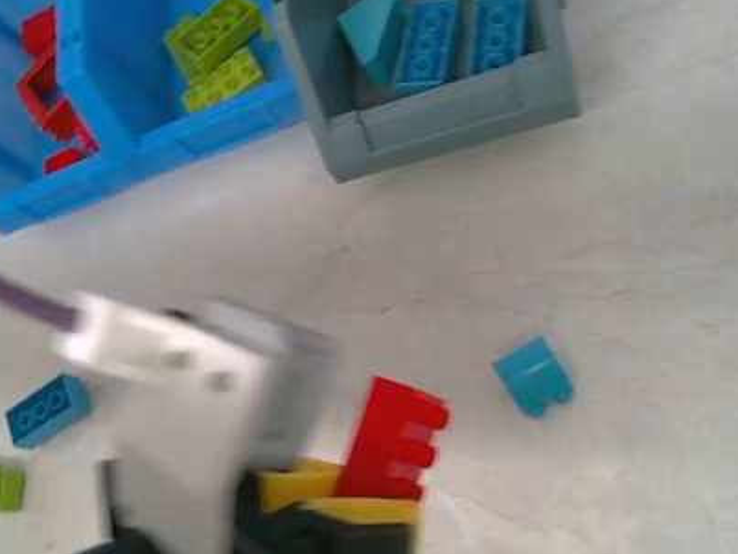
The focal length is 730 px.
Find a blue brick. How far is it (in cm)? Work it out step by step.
Pixel: (427, 61)
Opposite edges: (404, 41), (457, 48)
Size in pixels = √((457 − 404)² + (48 − 41)²) = 53 px
Actual size ≈ 3.7 cm
Distance from the camera = focal length × actual size ÷ size in pixels = 730 × 3.7 ÷ 53 = 51.0 cm
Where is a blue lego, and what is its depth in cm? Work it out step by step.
Pixel: (59, 402)
Opposite edges: (12, 435), (84, 387)
Size in pixels = √((84 − 12)² + (435 − 387)²) = 87 px
Actual size ≈ 6.9 cm
Distance from the camera = focal length × actual size ÷ size in pixels = 730 × 6.9 ÷ 87 = 57.9 cm
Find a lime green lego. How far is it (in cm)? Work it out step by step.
Pixel: (240, 72)
Opposite edges: (182, 100), (256, 63)
Size in pixels = √((256 − 182)² + (100 − 63)²) = 83 px
Actual size ≈ 6.5 cm
Distance from the camera = focal length × actual size ÷ size in pixels = 730 × 6.5 ÷ 83 = 57.2 cm
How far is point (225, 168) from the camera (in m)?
0.554
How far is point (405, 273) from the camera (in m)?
0.470
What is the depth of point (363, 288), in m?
0.480
